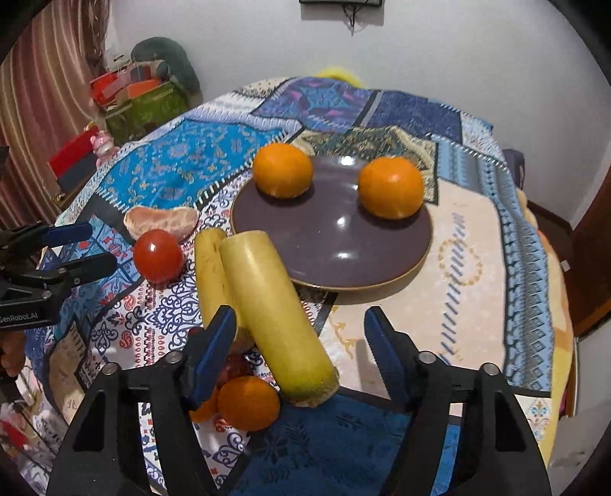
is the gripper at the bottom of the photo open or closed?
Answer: it's open, with its two blue-tipped fingers spread apart.
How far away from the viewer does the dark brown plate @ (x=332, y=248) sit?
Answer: About 0.204 meters.
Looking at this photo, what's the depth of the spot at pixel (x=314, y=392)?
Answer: It's about 0.114 meters away.
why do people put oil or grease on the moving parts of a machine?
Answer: it cuts down friction so the parts move smoothly and wear out more slowly.
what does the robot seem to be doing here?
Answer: it looks like it's sorting fruit and veg on a table, maybe putting the orange ones on the plate.
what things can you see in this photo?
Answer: there's a dark plate, orange fruits, a red tomato, long yellow-green items, a pinkish peeled segment, a patterned tablecloth and some black and blue grippers.
